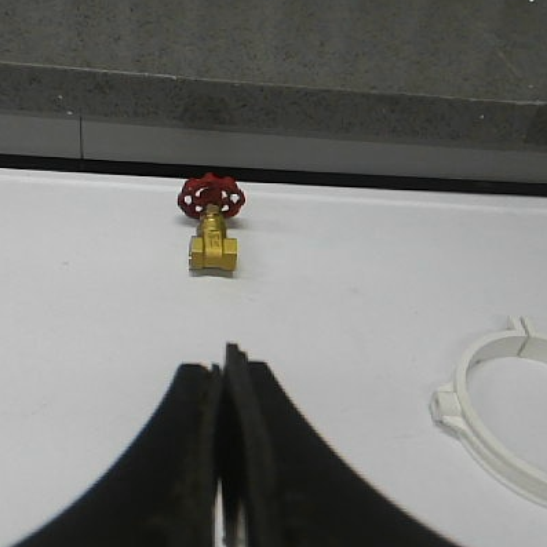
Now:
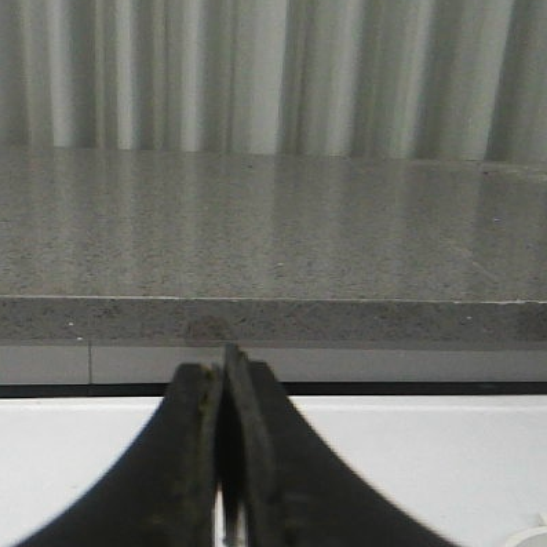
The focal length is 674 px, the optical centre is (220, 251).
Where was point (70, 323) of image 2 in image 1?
[59, 95]
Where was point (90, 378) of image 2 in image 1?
[81, 153]
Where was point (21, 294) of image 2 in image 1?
[5, 59]
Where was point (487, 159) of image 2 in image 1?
out of view
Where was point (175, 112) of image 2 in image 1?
out of view
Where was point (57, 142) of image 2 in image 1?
out of view
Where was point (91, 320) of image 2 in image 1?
[82, 94]
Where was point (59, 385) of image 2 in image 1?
[50, 157]
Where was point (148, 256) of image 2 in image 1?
[144, 22]
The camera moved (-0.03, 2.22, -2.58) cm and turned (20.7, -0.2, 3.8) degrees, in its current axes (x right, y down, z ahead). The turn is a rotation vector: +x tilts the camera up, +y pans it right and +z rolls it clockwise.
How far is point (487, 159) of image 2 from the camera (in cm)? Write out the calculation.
Match in image 1: out of view, so can't triangulate
Depth: about 112.7 cm
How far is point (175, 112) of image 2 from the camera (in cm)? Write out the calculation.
Match in image 1: out of view, so can't triangulate
Depth: about 105.9 cm
